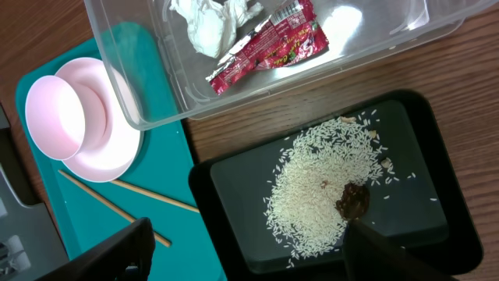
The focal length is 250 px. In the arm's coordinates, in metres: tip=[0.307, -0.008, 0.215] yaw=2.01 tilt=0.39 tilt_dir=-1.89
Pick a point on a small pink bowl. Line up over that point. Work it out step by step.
Small pink bowl: pixel (65, 108)
Going straight down, the gripper lands at: (301, 140)
Offset right in the image ≈ -0.372 m
Offset up in the image ≈ 0.033 m
Image right, in the arm's axes = (cos(yaw), sin(yaw)) = (cos(2.01), sin(2.01)) = (-0.425, 0.905)
Image up, in the arm's axes = (-sin(yaw), cos(yaw)) = (-0.905, -0.425)
Move = offset right × image right + offset up × image up = -0.372 × (-0.425, 0.905) + 0.033 × (-0.905, -0.425) = (0.128, -0.351) m
Target = tip + move = (0.307, -0.008) + (0.128, -0.351) = (0.435, -0.359) m
Distance to move = √(0.128² + (-0.351)²) = 0.374 m
Lined up already (within 0.02 m)? 0.374 ≥ 0.02, so no
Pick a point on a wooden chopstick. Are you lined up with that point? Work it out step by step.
Wooden chopstick: pixel (96, 195)
Going straight down, the gripper lands at: (301, 140)
Offset right in the image ≈ -0.331 m
Offset up in the image ≈ -0.110 m
Image right, in the arm's axes = (cos(yaw), sin(yaw)) = (cos(2.01), sin(2.01)) = (-0.425, 0.905)
Image up, in the arm's axes = (-sin(yaw), cos(yaw)) = (-0.905, -0.425)
Move = offset right × image right + offset up × image up = -0.331 × (-0.425, 0.905) + (-0.110) × (-0.905, -0.425) = (0.240, -0.253) m
Target = tip + move = (0.307, -0.008) + (0.240, -0.253) = (0.547, -0.261) m
Distance to move = √(0.240² + (-0.253)²) = 0.349 m
Lined up (within 0.02 m)? 0.349 ≥ 0.02, so no
